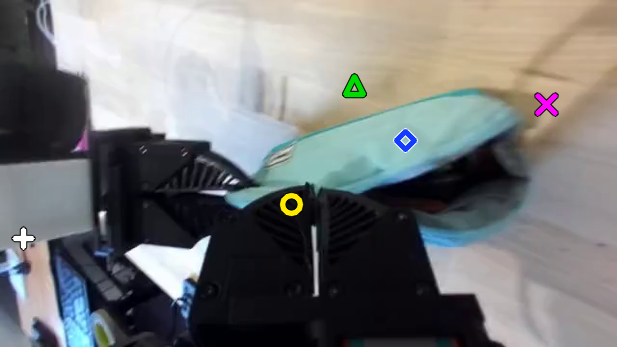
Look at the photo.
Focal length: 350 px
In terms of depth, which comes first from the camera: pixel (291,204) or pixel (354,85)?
pixel (291,204)
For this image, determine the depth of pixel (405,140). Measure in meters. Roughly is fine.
around 0.22 metres
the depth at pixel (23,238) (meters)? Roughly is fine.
around 0.25 metres
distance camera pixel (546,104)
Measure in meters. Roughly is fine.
around 0.23 metres
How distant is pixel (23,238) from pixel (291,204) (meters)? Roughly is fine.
around 0.21 metres
